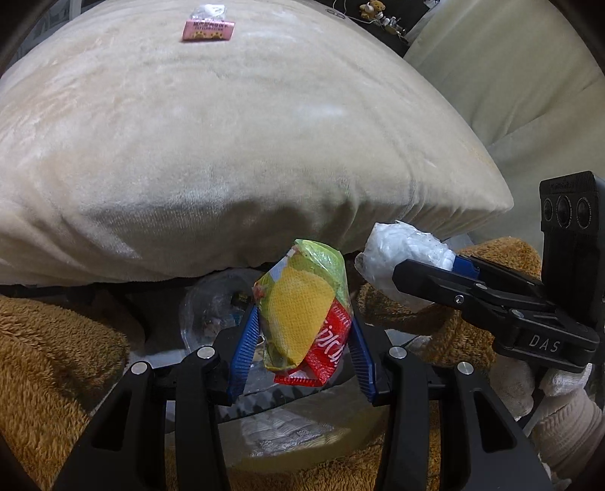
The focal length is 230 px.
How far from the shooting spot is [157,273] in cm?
21.1

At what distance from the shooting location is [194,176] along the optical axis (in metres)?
0.144

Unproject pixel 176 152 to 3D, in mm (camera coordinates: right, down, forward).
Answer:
(-90, -70, 137)

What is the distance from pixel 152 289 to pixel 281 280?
0.535m

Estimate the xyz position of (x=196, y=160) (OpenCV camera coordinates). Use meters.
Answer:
(-0.076, -0.065, 0.144)

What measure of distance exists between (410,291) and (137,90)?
0.878ft

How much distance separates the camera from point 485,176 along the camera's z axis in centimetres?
42.5

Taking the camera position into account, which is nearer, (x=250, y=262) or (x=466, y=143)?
(x=250, y=262)

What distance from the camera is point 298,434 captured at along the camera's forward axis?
282 mm

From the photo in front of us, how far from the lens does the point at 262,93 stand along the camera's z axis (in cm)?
18.8

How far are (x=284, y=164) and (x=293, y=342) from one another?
13.3 centimetres

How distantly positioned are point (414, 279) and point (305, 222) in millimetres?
117

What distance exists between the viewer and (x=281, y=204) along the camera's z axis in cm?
18.2

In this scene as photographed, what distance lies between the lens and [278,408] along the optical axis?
0.401 metres

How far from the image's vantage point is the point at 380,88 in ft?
1.055

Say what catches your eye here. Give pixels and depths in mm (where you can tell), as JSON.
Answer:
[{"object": "transparent bag", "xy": [212, 313]}, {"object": "crumpled snack wrapper", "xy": [302, 315], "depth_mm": 98}]

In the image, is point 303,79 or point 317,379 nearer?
point 317,379
